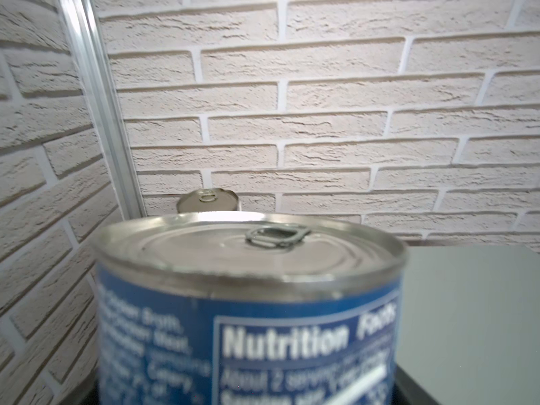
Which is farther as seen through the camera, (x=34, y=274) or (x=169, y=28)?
(x=169, y=28)

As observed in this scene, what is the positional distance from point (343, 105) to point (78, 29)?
16.60 inches

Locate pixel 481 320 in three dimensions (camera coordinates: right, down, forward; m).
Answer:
(0.229, 0.121, 0.272)

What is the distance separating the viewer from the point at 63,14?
302mm

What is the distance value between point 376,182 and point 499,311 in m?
0.24

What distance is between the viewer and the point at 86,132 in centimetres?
34.4

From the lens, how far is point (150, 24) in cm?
34.0

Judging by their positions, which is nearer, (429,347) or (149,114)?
(429,347)

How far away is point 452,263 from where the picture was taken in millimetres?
354

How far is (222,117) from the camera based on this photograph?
40.3 centimetres

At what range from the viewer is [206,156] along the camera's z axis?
1.412 ft

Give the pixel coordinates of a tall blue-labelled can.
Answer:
[243, 316]

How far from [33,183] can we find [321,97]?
42.4 cm

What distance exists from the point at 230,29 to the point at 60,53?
0.24m

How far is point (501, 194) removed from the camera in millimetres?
494

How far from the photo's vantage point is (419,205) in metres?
0.50

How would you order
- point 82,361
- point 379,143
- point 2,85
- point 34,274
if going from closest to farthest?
point 2,85 → point 34,274 → point 82,361 → point 379,143

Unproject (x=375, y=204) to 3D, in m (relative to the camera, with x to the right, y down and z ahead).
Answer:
(0.210, 0.004, 0.492)
